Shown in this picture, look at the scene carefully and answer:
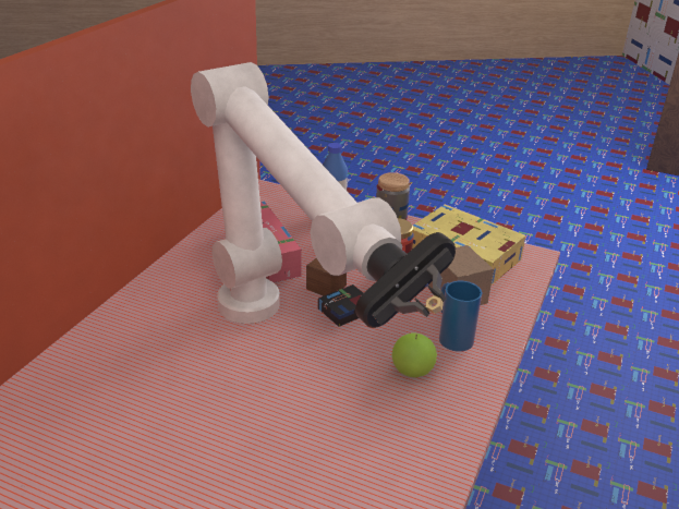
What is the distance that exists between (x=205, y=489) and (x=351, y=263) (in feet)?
1.288

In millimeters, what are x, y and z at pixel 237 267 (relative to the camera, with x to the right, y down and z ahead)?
(-184, 23, 1346)

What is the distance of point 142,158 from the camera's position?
57.49 inches

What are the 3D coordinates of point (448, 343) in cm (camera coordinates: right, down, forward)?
(19.9, 16.4, 136.8)

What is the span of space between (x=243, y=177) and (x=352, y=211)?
0.308 meters

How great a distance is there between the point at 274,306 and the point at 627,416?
1.257m

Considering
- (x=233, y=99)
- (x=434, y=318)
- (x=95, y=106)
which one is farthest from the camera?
(x=434, y=318)

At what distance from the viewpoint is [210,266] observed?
62.26 inches

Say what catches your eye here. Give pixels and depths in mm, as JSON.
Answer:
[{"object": "mug", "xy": [459, 315], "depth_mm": 1326}, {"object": "box", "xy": [340, 305], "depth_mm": 1432}, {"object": "cube", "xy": [323, 279], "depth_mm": 1481}]

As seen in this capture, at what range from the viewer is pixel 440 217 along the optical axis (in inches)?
65.44

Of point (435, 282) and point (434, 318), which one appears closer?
point (435, 282)

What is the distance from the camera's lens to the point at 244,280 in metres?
1.371

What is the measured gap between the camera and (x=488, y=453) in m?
2.019

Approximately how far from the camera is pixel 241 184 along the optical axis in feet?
4.280

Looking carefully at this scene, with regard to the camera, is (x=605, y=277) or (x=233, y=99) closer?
(x=233, y=99)

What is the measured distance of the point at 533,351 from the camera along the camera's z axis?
239.4 cm

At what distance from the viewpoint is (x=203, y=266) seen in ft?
5.185

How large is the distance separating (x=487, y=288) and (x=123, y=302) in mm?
715
